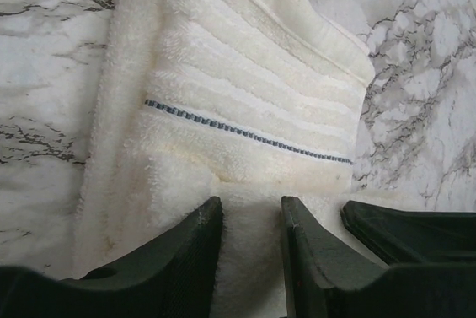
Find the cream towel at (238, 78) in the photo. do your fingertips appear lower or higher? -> In the photo, the fingertips appear lower than the cream towel at (238, 78).
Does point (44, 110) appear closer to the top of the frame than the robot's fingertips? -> Yes.
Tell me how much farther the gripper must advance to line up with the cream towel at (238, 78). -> It's 4.5 cm.
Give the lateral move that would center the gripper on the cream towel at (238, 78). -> It comes to 0.5 cm left.
